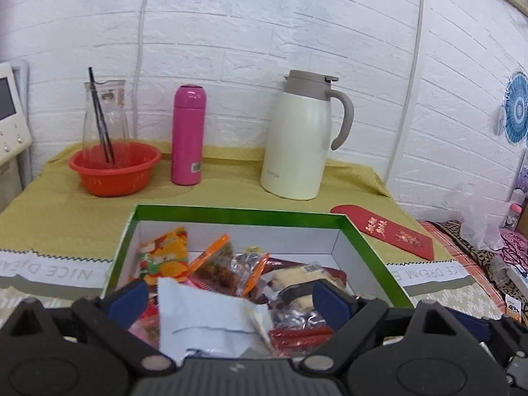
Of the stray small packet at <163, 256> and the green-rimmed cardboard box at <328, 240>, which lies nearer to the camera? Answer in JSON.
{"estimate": "stray small packet"}
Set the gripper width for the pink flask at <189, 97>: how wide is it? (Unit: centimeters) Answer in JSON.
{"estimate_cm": 6.1}
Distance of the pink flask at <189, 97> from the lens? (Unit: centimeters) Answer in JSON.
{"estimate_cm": 47.9}
